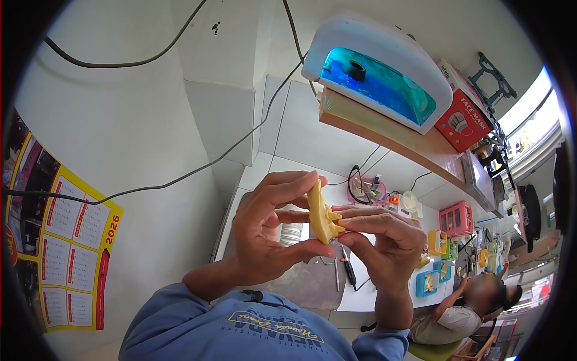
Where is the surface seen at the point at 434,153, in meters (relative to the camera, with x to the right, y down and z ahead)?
(0.213, -0.050, 0.200)

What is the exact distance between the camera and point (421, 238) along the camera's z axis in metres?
0.134

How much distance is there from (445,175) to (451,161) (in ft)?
0.119

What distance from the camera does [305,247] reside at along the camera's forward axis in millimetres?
156

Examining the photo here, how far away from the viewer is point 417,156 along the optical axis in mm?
193

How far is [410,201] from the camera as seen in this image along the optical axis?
2.339 ft

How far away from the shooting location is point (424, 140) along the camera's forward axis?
205mm

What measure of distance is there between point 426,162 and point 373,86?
12.8cm

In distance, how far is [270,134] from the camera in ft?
2.385

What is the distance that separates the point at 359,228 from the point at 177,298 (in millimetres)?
310

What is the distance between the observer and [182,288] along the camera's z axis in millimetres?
263

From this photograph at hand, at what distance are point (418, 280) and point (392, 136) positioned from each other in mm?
898

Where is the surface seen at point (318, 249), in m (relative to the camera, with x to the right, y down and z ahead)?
(0.028, 0.051, 0.149)

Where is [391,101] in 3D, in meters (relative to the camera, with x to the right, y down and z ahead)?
(0.145, -0.119, 0.204)

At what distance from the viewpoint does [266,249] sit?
167 millimetres

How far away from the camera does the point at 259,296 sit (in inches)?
17.46

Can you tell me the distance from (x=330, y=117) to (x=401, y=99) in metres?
0.144
